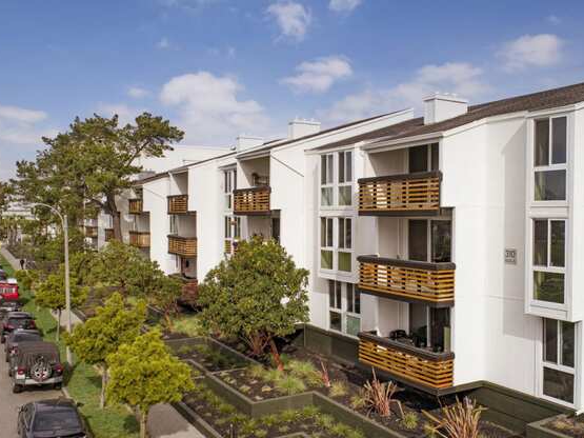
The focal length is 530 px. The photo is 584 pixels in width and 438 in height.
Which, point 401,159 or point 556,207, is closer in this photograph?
point 556,207

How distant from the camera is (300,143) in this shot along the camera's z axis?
76.4ft

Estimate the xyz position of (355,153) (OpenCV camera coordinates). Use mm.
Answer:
(2289, -2384, 19368)

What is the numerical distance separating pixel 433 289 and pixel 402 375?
9.12 feet

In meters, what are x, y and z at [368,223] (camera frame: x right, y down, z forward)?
(2.81, 0.17, 19.54)

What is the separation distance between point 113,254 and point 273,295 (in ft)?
46.9

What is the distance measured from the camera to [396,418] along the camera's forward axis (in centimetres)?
1507

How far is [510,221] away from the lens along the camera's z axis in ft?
48.1

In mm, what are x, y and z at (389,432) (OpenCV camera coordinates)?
(2487, 5416, 13579)

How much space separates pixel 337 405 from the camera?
1561cm

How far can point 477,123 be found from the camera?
15149mm

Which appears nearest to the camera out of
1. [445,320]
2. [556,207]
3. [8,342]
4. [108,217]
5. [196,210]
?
[556,207]

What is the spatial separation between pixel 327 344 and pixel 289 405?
559 centimetres

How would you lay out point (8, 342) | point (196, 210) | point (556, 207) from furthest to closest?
1. point (196, 210)
2. point (8, 342)
3. point (556, 207)

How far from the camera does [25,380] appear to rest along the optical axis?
1817cm

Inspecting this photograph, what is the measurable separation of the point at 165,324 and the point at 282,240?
28.9 feet

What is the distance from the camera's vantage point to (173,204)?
3502 centimetres

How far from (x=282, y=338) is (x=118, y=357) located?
11.1m

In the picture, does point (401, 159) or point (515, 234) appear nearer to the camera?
point (515, 234)

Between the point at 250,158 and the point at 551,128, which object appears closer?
the point at 551,128

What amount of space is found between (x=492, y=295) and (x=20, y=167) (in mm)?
48998

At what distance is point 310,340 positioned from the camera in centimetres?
2286

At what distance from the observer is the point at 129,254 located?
96.3ft
